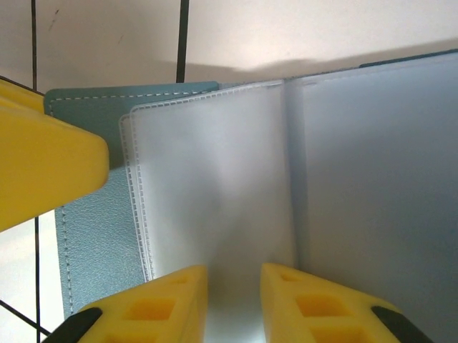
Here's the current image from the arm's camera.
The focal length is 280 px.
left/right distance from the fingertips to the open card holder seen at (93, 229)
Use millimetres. left 53 millimetres
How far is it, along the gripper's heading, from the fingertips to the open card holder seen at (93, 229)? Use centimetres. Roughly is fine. 2 centimetres
